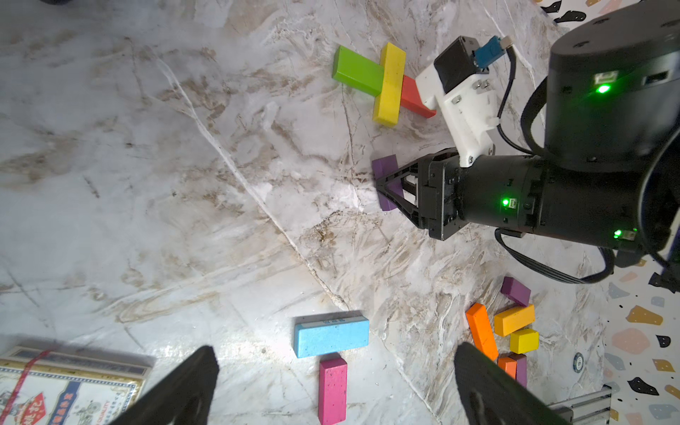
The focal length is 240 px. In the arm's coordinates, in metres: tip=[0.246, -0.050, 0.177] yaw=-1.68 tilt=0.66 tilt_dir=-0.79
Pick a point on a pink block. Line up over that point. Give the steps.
Pink block: pixel (331, 368)
Spot straight below the gripper: (265, 277)
Error right in the picture ≈ 0.068 m
Error up in the picture ≈ -0.095 m
Picture right, in the arm's axes = (cos(yaw), sin(yaw)) = (cos(-1.68), sin(-1.68)) = (-0.109, -0.994)
Picture up, in the arm's axes = (-sin(yaw), cos(yaw)) = (0.994, -0.109)
Move = error right · picture right + error up · picture up = 0.068 · (-0.109, -0.994) + (-0.095) · (0.994, -0.109) = (-0.102, -0.057) m
Goal = tip + move = (0.246, -0.050) + (-0.102, -0.057) = (0.144, -0.107) m
Distance to move = √((-0.102)² + (-0.057)²) = 0.117 m
Lined up before moving (within 0.02 m)? 0.117 ≥ 0.02, so no
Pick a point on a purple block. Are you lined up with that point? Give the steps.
Purple block: pixel (513, 289)
Spot straight below the gripper: (265, 277)
Error right in the picture ≈ 0.400 m
Error up in the picture ≈ -0.053 m
Picture right, in the arm's axes = (cos(yaw), sin(yaw)) = (cos(-1.68), sin(-1.68)) = (-0.109, -0.994)
Picture up, in the arm's axes = (-sin(yaw), cos(yaw)) = (0.994, -0.109)
Move = error right · picture right + error up · picture up = 0.400 · (-0.109, -0.994) + (-0.053) · (0.994, -0.109) = (-0.096, -0.392) m
Goal = tip + move = (0.246, -0.050) + (-0.096, -0.392) = (0.150, -0.442) m
Distance to move = √((-0.096)² + (-0.392)²) = 0.404 m
Lined up (within 0.02 m)? 0.404 ≥ 0.02, so no
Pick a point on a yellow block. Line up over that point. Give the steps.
Yellow block: pixel (393, 56)
Spot straight below the gripper: (265, 277)
Error right in the picture ≈ 0.150 m
Error up in the picture ≈ 0.244 m
Picture right, in the arm's axes = (cos(yaw), sin(yaw)) = (cos(-1.68), sin(-1.68)) = (-0.109, -0.994)
Picture up, in the arm's axes = (-sin(yaw), cos(yaw)) = (0.994, -0.109)
Move = error right · picture right + error up · picture up = 0.150 · (-0.109, -0.994) + 0.244 · (0.994, -0.109) = (0.226, -0.176) m
Goal = tip + move = (0.246, -0.050) + (0.226, -0.176) = (0.472, -0.226) m
Distance to move = √(0.226² + (-0.176)²) = 0.286 m
Lined up before moving (within 0.02 m)? 0.286 ≥ 0.02, so no
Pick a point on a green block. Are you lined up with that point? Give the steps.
Green block: pixel (357, 71)
Spot straight below the gripper: (265, 277)
Error right in the picture ≈ 0.099 m
Error up in the picture ≈ 0.213 m
Picture right, in the arm's axes = (cos(yaw), sin(yaw)) = (cos(-1.68), sin(-1.68)) = (-0.109, -0.994)
Picture up, in the arm's axes = (-sin(yaw), cos(yaw)) = (0.994, -0.109)
Move = error right · picture right + error up · picture up = 0.099 · (-0.109, -0.994) + 0.213 · (0.994, -0.109) = (0.201, -0.122) m
Goal = tip + move = (0.246, -0.050) + (0.201, -0.122) = (0.447, -0.172) m
Distance to move = √(0.201² + (-0.122)²) = 0.235 m
Lined up (within 0.02 m)? 0.235 ≥ 0.02, so no
